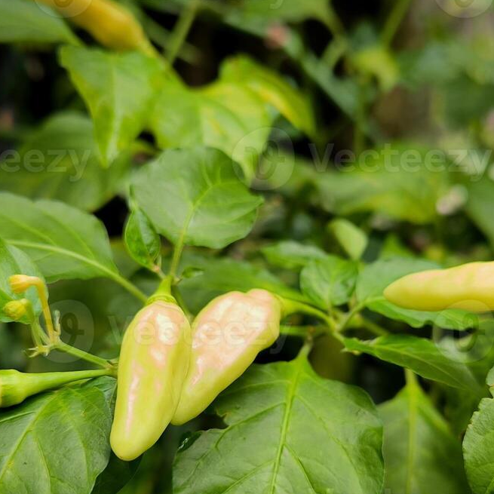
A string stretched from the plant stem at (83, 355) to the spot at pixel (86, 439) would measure 0.017 metres.
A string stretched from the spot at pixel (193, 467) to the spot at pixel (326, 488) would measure 0.025 metres.
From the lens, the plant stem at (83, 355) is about 0.155 metres away.
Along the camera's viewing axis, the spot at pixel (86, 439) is 0.148 metres out.
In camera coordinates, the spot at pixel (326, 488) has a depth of 0.156 metres.
